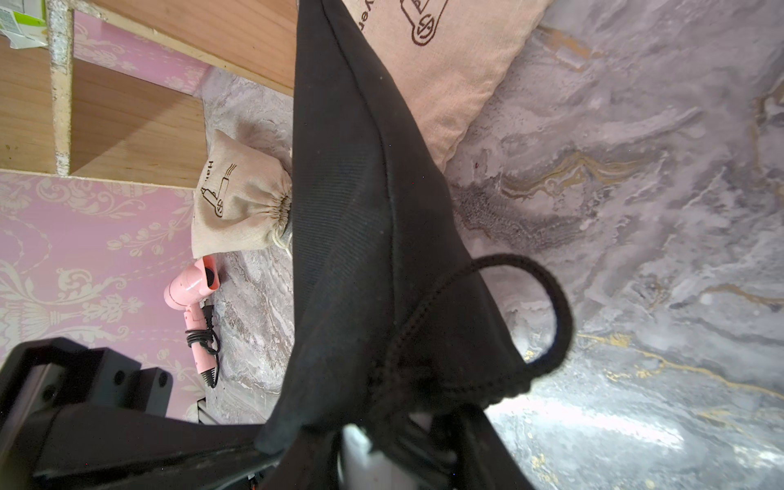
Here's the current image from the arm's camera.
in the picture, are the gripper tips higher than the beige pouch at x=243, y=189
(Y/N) N
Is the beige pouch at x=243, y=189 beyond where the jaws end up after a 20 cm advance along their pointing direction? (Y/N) Y
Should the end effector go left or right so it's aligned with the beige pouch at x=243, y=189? left
